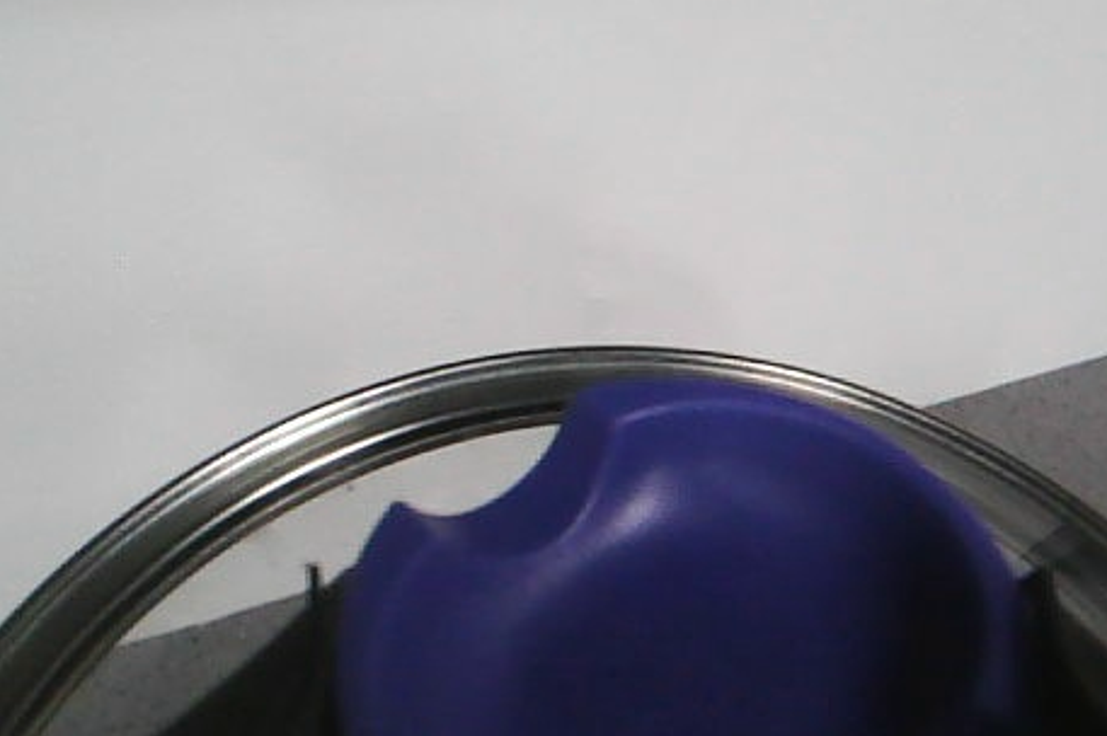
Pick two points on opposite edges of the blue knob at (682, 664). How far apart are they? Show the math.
Physical size ≈ 5.6 cm
Opposite edges: (340, 664), (1021, 664)
Size in the image = 1021 - 340 = 681 px
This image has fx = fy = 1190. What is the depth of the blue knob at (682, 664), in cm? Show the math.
Depth = focal length · physical size / size in the image = 1190 · 5.6 / 681 = 9.8 cm
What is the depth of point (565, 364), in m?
0.193
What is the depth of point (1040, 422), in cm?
57.8
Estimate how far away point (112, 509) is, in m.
0.394
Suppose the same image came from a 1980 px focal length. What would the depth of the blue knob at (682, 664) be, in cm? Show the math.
Depth = focal length · physical size / size in the image = 1980 · 5.6 / 681 = 16.3 cm
